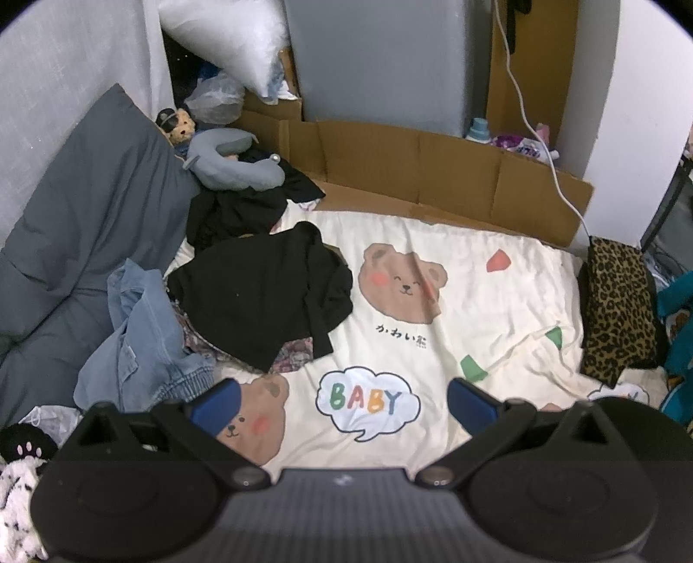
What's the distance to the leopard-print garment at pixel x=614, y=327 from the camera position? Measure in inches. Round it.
About 19 in from the camera.
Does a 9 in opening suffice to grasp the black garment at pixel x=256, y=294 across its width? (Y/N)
N
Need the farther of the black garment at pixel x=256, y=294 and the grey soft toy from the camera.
Probably the grey soft toy.
